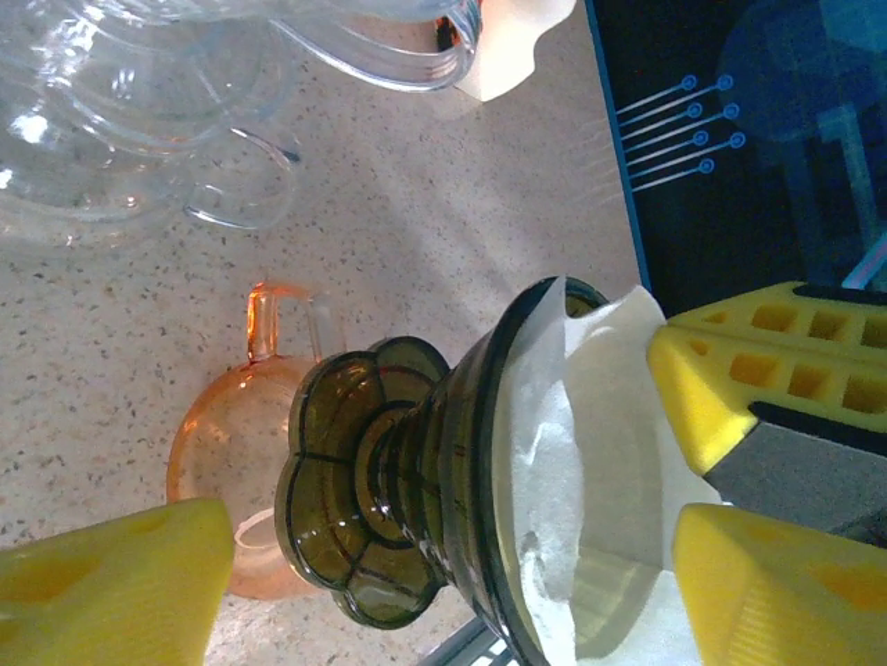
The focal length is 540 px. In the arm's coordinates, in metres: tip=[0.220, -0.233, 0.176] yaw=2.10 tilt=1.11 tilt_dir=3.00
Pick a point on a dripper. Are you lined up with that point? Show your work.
Dripper: at (416, 501)
Going straight down, the gripper lands at: (95, 511)
Error right in the image: about 0.034 m
Error up in the image: about 0.005 m
Image right, in the arm's axes = (cos(yaw), sin(yaw)) = (cos(2.10), sin(2.10)) = (-0.505, 0.863)
Image up, in the arm's axes = (-sin(yaw), cos(yaw)) = (-0.863, -0.505)
Move = error right * image right + error up * image up = 0.034 * (-0.505, 0.863) + 0.005 * (-0.863, -0.505) = (-0.021, 0.027) m
New position = tip + move = (0.220, -0.233) + (-0.021, 0.027) = (0.199, -0.206) m
Distance to move = sqrt((-0.021)^2 + 0.027^2) = 0.034 m
Lined up (within 0.02 m)? 0.034 >= 0.02, so no
